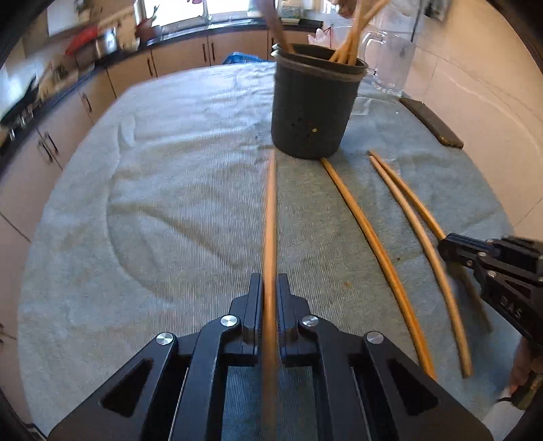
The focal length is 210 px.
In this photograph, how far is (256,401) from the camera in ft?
0.29

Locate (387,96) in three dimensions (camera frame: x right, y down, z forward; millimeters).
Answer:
(246, -274, 326)

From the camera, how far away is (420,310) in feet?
0.38

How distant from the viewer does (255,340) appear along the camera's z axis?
7.2 centimetres

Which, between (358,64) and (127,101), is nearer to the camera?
(358,64)

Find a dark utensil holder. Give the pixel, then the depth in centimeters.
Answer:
(316,109), 14.7 centimeters

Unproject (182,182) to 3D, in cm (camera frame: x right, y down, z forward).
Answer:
(-7.9, -3.9, 17.3)

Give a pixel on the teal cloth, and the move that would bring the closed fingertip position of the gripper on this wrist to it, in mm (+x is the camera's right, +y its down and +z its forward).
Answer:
[153,190], offset (-106, -68, 37)

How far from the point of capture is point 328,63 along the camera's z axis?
11.0cm

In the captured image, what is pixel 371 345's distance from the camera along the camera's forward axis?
6.1 cm

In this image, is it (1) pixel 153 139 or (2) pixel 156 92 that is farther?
(2) pixel 156 92

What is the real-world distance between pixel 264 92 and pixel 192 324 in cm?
32.6

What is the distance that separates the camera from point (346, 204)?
0.17 meters

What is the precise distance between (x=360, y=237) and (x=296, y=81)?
5.11 inches

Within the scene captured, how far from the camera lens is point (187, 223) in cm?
15.1

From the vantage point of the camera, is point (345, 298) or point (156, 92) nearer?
point (345, 298)

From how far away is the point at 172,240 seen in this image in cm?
14.3

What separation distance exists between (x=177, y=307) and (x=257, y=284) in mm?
57

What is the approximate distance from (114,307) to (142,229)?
6.6cm
